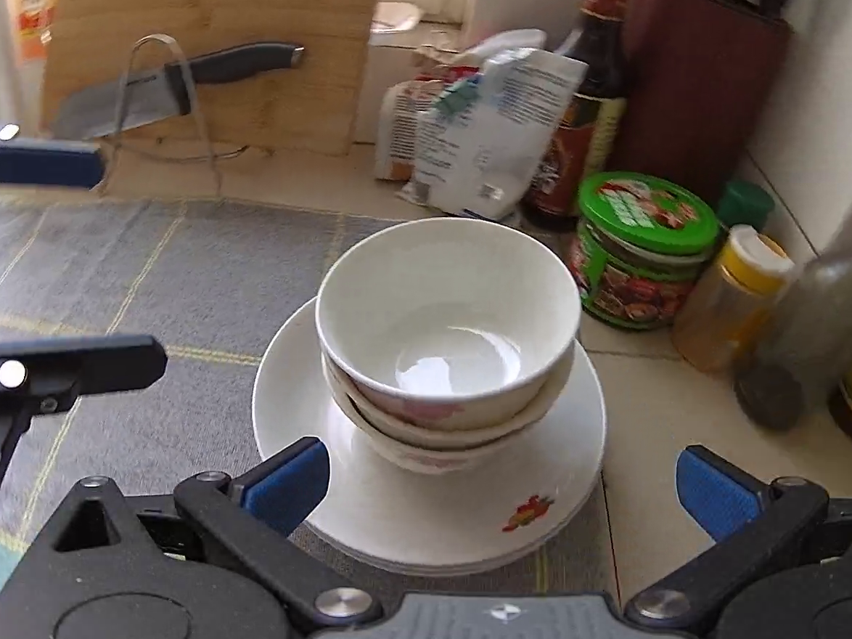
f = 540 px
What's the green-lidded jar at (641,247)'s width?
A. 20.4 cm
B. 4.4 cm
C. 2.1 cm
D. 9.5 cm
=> D
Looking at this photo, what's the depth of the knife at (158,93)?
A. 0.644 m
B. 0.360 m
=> B
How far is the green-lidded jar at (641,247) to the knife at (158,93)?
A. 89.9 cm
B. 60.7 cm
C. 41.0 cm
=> C
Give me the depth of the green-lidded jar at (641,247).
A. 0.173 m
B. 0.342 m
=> B
